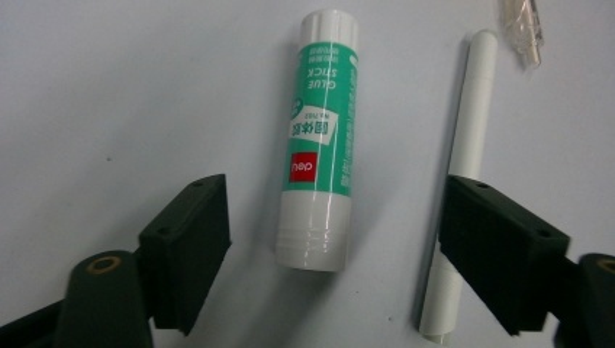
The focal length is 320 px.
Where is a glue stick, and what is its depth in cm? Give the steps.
Position in the image: (319, 145)
Endpoints: (289, 137), (351, 142)
Size in pixels = √((351 − 289)² + (142 − 137)²) = 62 px
True size ≈ 2.3 cm
Depth = focal length × true size / size in pixels = 320 × 2.3 / 62 = 11.9 cm
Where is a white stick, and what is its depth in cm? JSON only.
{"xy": [469, 145], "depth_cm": 14.3}
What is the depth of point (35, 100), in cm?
11.8
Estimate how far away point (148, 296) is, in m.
0.066
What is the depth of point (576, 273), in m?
0.062
